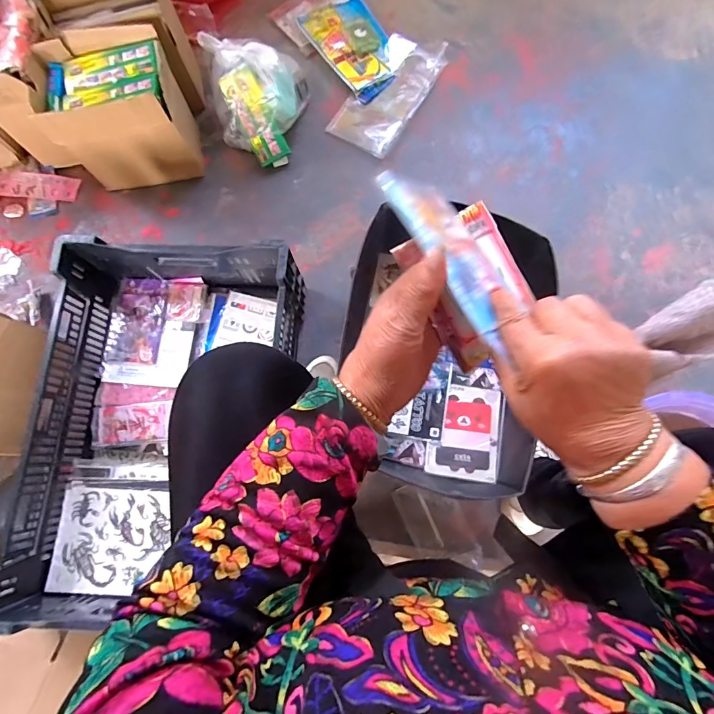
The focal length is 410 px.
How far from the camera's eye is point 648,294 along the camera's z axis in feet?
2.716

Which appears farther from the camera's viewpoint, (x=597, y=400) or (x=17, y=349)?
(x=17, y=349)

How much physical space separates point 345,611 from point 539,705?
0.353ft

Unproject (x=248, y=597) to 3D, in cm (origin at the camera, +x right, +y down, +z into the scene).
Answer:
(-6.9, 15.4, 26.6)

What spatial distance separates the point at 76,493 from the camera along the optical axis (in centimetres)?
71.8

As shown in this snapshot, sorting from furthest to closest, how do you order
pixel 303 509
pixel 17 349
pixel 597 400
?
pixel 17 349 > pixel 303 509 > pixel 597 400

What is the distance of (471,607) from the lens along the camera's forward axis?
256 mm

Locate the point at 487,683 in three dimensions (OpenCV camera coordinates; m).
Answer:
(0.063, 0.158, 0.201)

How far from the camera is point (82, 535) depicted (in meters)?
0.702

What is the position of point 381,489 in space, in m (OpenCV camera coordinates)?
(0.045, 0.244, 0.763)

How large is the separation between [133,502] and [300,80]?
0.937 meters

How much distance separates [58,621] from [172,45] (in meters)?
1.023

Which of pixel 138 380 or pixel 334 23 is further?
pixel 334 23

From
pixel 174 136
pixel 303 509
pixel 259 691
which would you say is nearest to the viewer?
pixel 259 691

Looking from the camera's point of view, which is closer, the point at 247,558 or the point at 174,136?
the point at 247,558

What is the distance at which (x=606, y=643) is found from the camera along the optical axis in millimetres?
233

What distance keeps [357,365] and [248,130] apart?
806 millimetres

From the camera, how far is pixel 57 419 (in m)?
0.698

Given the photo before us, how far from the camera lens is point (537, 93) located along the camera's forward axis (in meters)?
0.978

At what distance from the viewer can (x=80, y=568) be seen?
2.251 ft

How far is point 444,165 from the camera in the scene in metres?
0.916

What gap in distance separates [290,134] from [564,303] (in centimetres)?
86.4

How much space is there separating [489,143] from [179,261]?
0.722 metres
